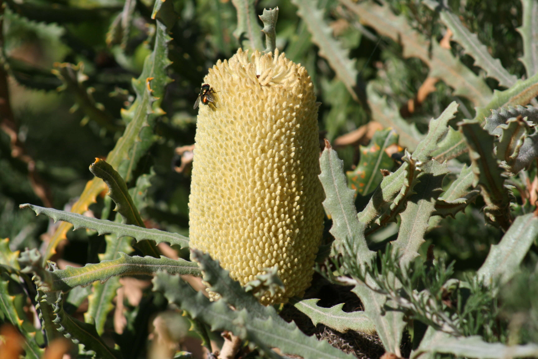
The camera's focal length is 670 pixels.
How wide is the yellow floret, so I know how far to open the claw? 6.2 centimetres
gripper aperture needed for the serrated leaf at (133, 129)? 2.3 centimetres
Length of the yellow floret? 12.3 centimetres
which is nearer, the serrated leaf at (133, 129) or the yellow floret the yellow floret
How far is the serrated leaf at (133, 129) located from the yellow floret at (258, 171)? 10.8 centimetres
